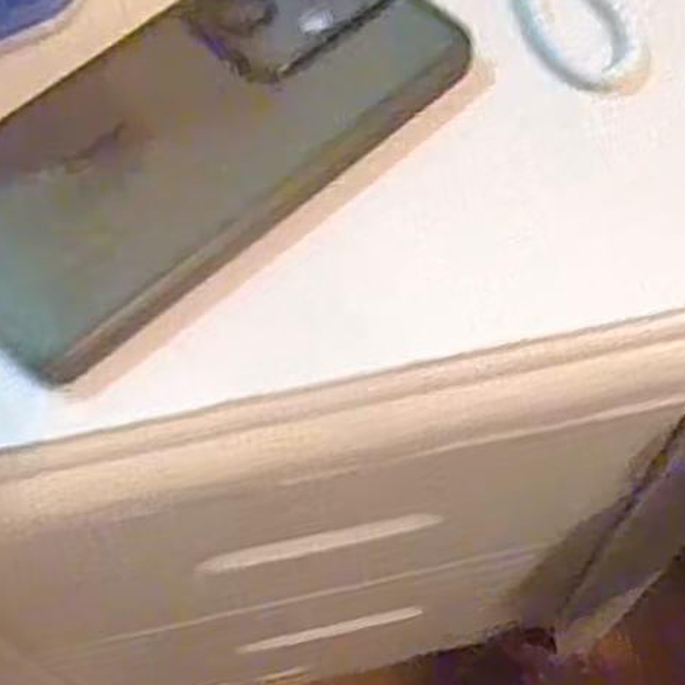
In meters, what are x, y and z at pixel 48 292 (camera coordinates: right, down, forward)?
(-0.077, -0.012, 0.281)

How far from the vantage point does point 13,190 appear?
295mm

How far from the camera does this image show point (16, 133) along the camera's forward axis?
0.305 m

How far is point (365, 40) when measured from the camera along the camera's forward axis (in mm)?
325

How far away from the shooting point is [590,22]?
1.097 feet

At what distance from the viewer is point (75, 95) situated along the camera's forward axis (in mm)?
316

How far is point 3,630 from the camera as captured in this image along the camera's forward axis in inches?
28.15

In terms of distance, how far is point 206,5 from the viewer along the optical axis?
13.23 inches

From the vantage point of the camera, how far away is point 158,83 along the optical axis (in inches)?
12.58

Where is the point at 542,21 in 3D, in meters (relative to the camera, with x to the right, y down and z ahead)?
(0.063, -0.099, 0.335)

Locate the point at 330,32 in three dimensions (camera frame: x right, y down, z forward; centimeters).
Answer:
(-0.3, -9.3, 32.8)

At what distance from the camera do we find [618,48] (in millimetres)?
328
